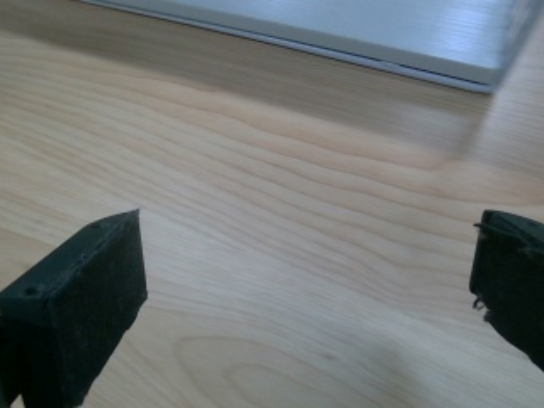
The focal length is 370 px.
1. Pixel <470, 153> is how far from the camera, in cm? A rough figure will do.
18 cm
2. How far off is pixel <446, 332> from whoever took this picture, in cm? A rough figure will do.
13 cm
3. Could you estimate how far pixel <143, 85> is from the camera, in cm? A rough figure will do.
22 cm
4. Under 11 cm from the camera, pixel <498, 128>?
no
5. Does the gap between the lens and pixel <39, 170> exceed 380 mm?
no
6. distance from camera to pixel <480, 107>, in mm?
198 mm
